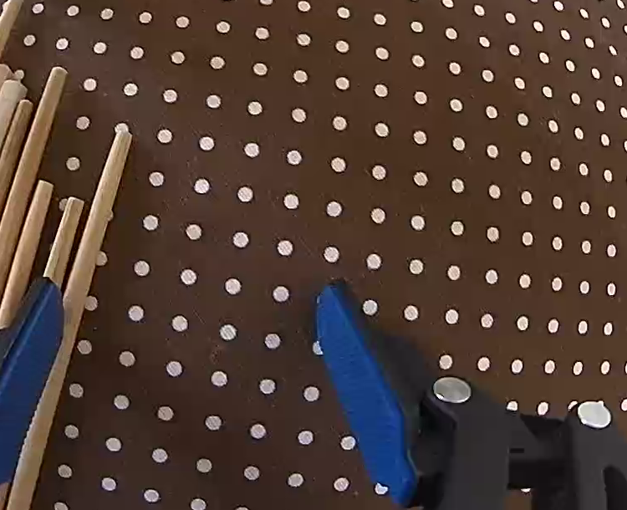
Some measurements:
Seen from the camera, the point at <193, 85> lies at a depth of 13.2 cm.
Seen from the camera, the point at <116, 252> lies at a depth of 12.6 cm.
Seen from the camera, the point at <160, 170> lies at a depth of 12.9 cm.
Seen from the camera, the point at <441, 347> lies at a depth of 13.7 cm.
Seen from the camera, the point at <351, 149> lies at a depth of 13.7 cm.
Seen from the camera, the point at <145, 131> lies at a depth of 12.9 cm.
